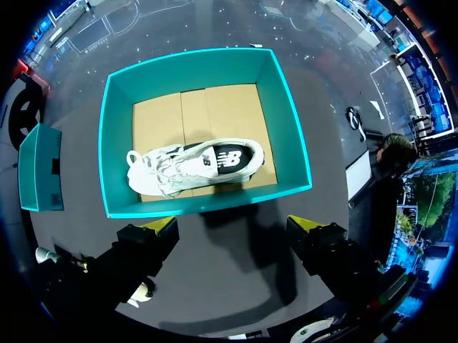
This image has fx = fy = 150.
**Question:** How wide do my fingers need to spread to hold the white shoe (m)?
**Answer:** 0.077 meters

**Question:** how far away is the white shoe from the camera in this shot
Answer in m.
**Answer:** 0.262 meters

